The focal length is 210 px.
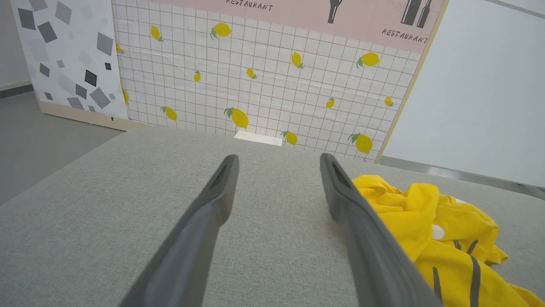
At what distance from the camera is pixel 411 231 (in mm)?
216

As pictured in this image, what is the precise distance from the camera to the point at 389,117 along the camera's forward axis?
34.36 inches

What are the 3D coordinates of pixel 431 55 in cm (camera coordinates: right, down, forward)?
(71.7, -40.1, 89.4)

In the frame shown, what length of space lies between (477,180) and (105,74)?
2.02 metres

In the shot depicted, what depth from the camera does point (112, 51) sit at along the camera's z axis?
2.860 feet

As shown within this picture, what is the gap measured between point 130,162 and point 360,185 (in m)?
0.35

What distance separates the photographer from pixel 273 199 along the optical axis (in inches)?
11.68

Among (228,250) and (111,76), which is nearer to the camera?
(228,250)

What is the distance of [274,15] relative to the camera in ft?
2.47

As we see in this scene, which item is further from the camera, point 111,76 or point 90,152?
point 111,76

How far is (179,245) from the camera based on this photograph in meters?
0.06

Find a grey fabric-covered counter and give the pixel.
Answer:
(85, 222)

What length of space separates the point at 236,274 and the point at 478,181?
1.55 meters

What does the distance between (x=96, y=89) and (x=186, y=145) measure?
2.993 feet

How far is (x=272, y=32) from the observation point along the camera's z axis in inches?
30.68

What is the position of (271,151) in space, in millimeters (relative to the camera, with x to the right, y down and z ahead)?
(2, 13, 439)

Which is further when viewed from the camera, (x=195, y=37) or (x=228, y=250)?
(x=195, y=37)

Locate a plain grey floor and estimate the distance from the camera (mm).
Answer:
(43, 128), 985 mm

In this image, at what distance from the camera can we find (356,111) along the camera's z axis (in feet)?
2.89
